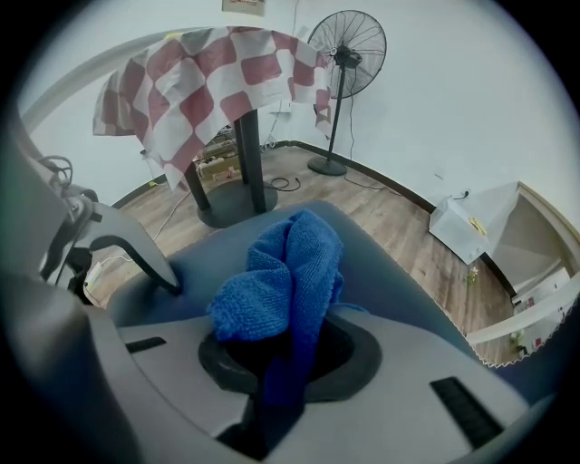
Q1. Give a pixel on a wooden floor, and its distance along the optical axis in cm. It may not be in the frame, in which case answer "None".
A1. (399, 213), 93.6 centimeters

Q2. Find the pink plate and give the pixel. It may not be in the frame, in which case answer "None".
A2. None

